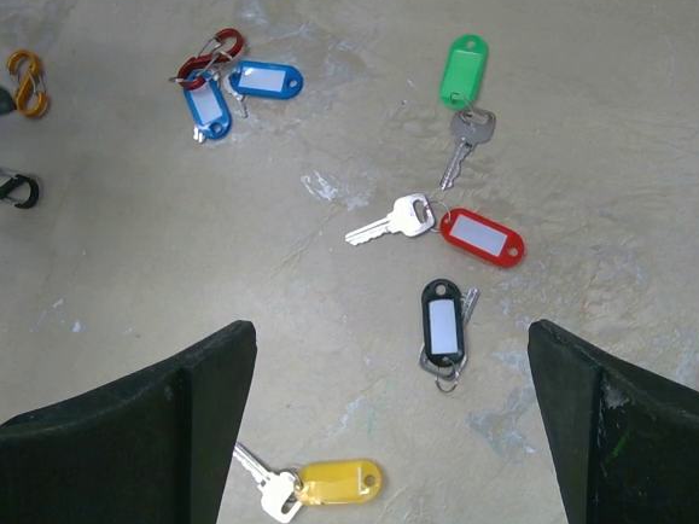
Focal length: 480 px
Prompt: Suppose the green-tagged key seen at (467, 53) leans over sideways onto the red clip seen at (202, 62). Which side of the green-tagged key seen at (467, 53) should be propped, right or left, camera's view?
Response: Left

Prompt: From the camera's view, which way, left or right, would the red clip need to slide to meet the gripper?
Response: Right

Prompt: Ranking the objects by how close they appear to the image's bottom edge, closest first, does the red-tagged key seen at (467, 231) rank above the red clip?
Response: Yes

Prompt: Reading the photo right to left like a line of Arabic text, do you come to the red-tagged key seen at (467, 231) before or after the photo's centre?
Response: Before

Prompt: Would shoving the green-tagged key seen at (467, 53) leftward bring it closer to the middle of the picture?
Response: Yes

